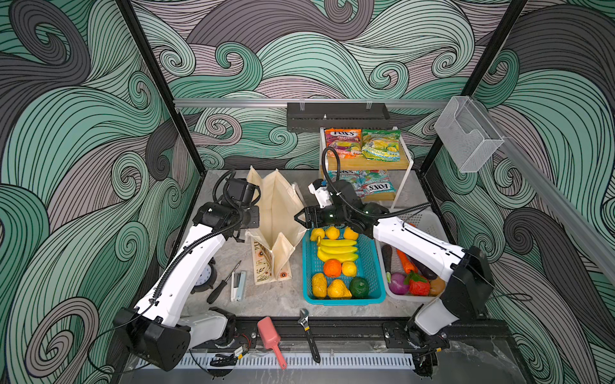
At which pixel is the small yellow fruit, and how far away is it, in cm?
(349, 269), 83.9 cm
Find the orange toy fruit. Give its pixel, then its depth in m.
(332, 268), 0.832 m
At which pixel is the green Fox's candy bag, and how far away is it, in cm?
(378, 144), 79.3 cm
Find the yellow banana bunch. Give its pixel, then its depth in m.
(342, 250), 0.905 m
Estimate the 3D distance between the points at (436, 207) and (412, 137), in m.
0.368
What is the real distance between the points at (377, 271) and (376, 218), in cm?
31.8
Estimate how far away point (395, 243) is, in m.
0.535
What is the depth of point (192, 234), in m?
0.473
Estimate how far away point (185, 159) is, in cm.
111.9
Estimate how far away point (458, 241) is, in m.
1.014
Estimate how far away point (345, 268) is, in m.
0.845
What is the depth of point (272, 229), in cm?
99.8
